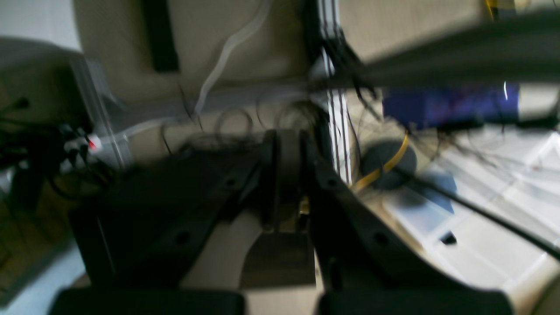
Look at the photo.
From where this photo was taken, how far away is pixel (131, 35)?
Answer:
Estimated at 64.6cm.
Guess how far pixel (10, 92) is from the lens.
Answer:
Looks like 65.0cm.
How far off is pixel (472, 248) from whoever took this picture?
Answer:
I'd say 82.6cm.
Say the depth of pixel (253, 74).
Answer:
Maybe 67.1cm.
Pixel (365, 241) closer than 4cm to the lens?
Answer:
No
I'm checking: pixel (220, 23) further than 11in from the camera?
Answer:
Yes
